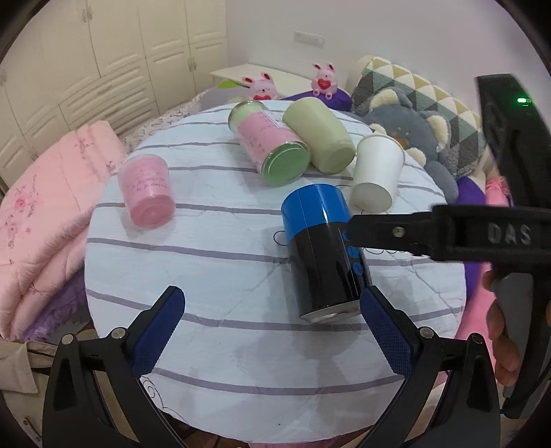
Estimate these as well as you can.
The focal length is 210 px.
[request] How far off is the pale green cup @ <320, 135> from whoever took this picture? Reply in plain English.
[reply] Depth: 24.9 cm.
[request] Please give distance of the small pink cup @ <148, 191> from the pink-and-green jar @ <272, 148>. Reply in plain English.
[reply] That's roughly 14.1 cm.
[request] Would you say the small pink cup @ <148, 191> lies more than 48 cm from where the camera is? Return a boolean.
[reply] False
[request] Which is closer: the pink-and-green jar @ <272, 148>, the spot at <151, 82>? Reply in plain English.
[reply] I'd say the pink-and-green jar @ <272, 148>.
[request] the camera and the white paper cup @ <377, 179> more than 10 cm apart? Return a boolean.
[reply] True
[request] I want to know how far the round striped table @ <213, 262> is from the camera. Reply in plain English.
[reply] Its depth is about 20.5 cm.
